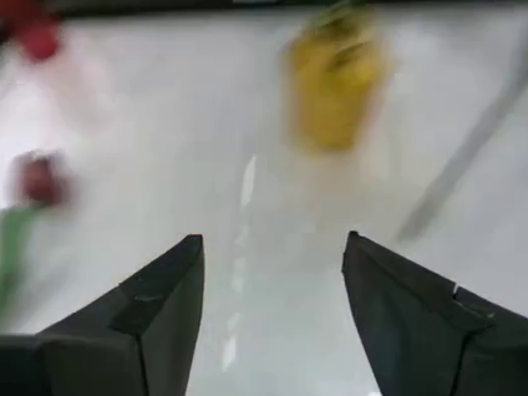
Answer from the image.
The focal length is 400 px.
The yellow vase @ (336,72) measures 2.5 inches across.
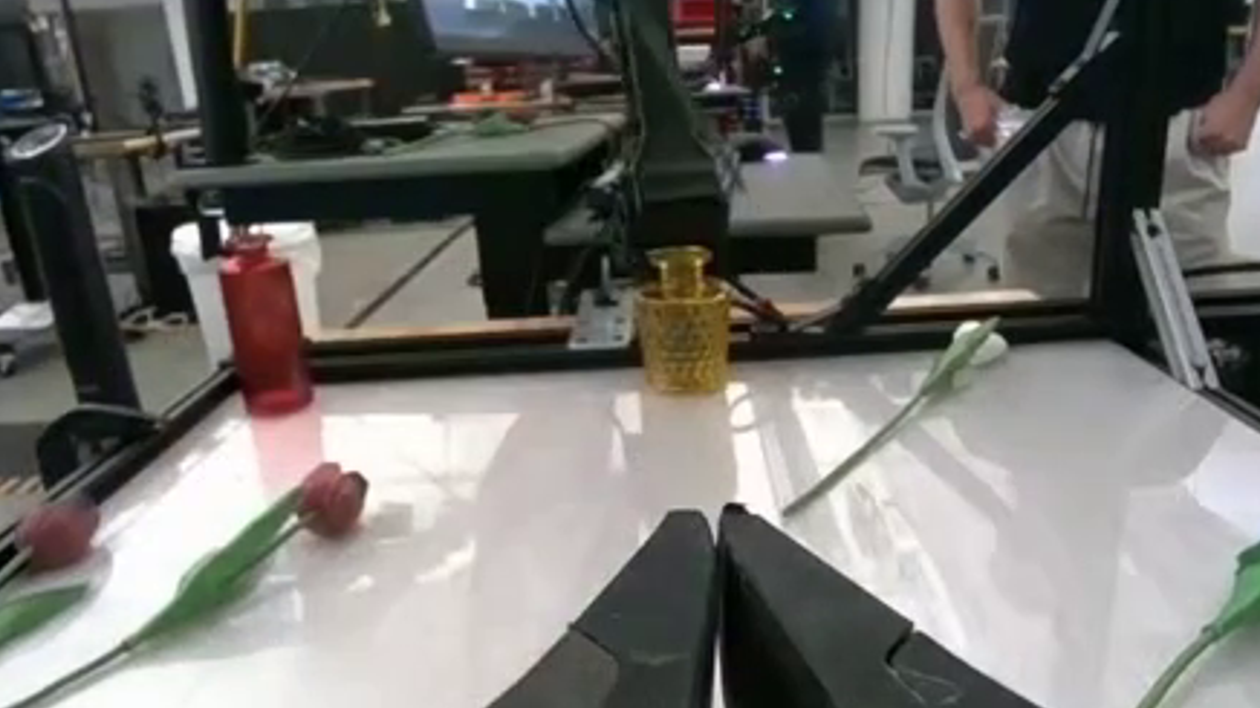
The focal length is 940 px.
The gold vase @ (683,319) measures 2.3 inches across.
